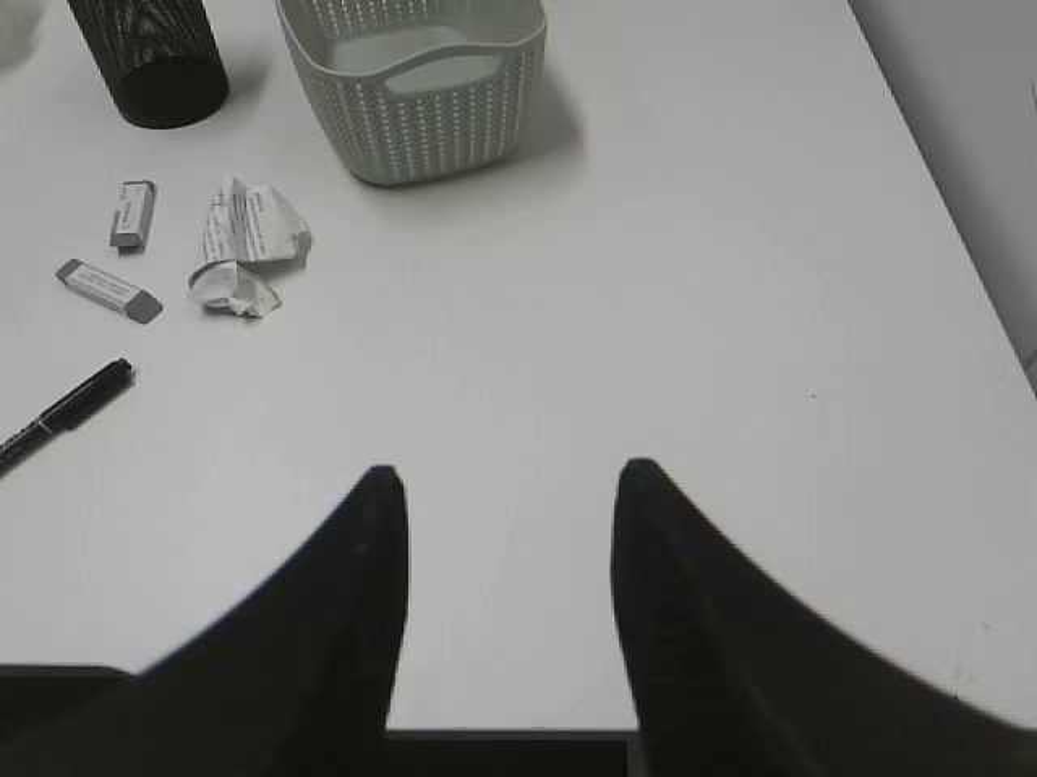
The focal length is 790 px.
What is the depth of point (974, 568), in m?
0.351
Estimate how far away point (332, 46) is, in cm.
59.6
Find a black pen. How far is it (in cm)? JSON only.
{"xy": [76, 405], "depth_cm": 39.7}
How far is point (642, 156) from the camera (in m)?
0.521
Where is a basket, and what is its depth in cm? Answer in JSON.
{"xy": [418, 88], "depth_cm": 48.3}
